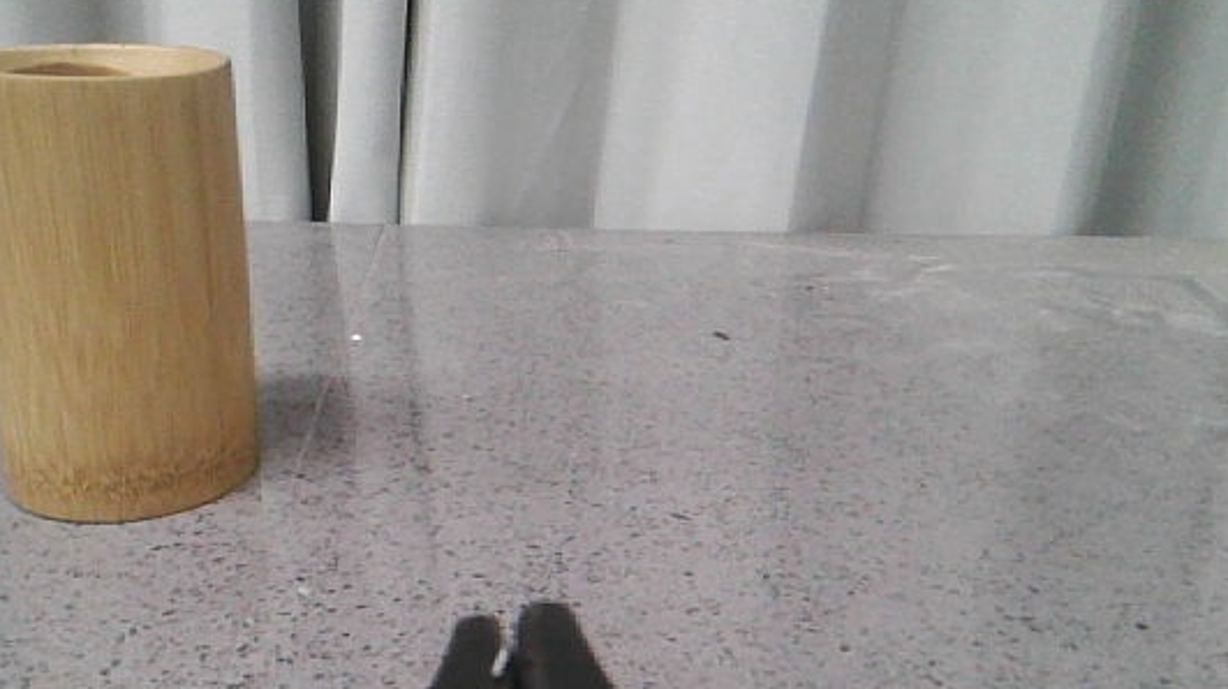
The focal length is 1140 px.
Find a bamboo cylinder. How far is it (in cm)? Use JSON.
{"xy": [95, 278], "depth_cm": 30.9}
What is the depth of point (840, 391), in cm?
44.9
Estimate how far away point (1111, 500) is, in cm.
36.7
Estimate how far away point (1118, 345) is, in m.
0.506
